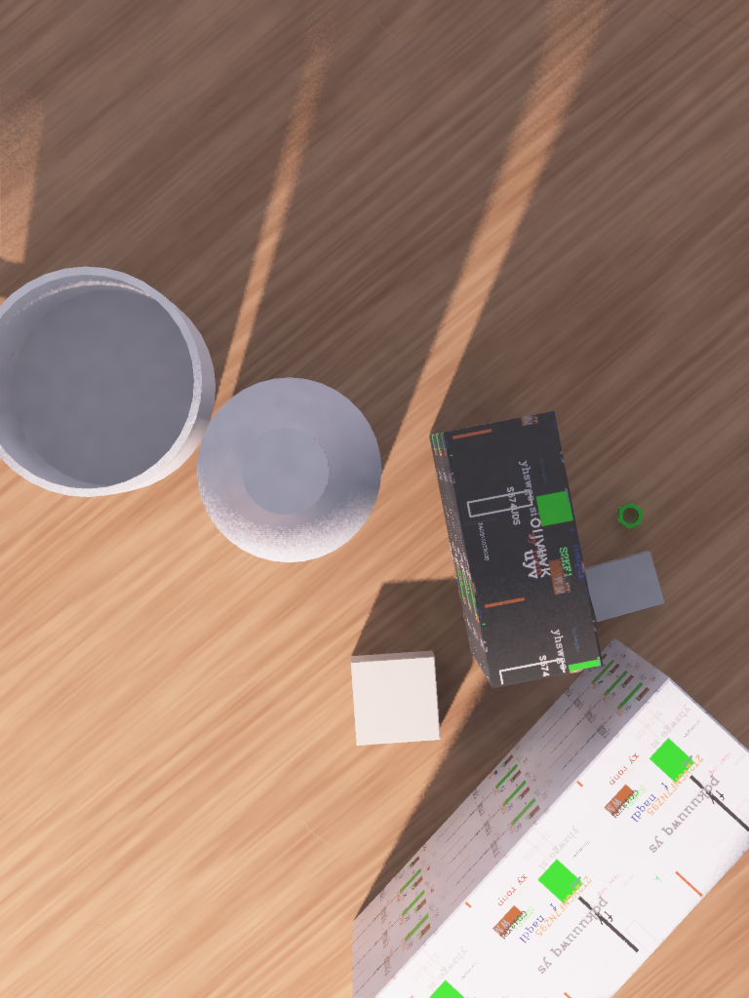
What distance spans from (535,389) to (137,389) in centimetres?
16.4

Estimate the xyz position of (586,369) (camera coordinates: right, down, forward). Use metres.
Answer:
(0.088, -0.053, 1.203)

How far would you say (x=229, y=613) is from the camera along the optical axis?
3.950 feet

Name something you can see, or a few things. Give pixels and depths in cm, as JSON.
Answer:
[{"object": "nut", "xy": [636, 521], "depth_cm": 119.9}, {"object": "box", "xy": [516, 550], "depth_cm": 101.2}]

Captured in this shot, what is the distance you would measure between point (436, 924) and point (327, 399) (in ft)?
0.63

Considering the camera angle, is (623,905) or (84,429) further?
(84,429)

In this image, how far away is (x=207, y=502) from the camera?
106.0 centimetres

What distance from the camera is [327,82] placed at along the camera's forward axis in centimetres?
120.1

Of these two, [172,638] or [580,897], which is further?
[172,638]

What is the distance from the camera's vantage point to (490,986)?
996 mm

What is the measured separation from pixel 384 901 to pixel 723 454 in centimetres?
23.1

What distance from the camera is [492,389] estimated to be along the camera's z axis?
1.20 m

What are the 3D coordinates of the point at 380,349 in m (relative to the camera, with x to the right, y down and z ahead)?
(0.003, -0.062, 1.203)

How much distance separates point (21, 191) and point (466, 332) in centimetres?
19.2

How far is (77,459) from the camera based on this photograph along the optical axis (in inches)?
47.18

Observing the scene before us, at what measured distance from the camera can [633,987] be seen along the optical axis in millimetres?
1208

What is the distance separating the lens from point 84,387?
1.20 meters
